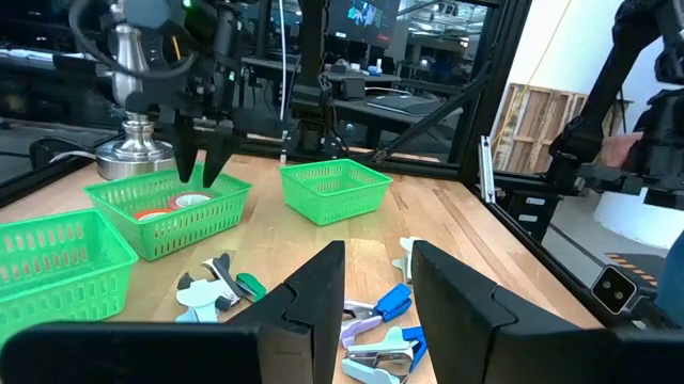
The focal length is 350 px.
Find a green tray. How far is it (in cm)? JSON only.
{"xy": [319, 197], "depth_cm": 48.1}
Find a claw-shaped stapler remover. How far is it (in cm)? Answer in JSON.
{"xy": [369, 314], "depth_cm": 33.2}
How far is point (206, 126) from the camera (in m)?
0.423
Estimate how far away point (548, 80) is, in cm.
306.6
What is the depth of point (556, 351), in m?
0.043
